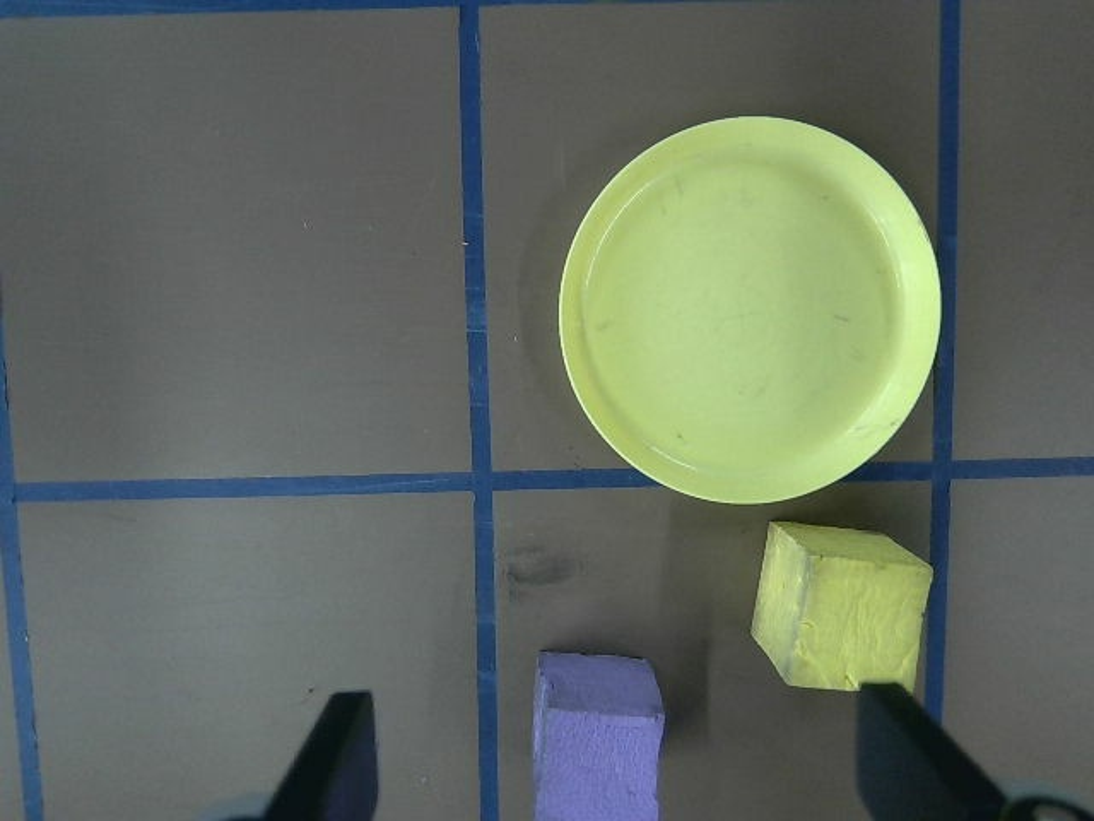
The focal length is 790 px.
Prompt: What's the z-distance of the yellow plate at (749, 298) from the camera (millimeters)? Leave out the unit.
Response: 392

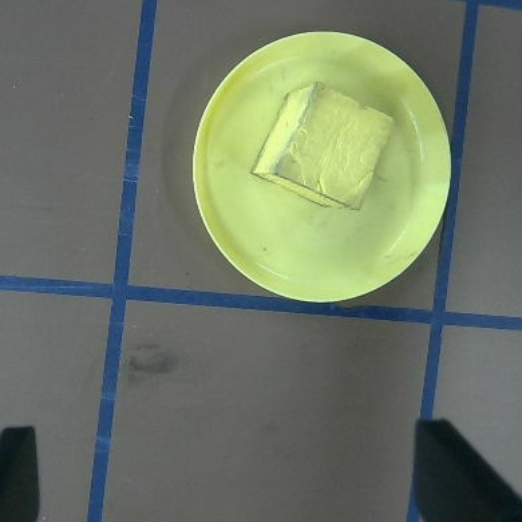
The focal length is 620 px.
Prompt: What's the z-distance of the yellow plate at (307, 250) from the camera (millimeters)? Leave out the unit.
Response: 437

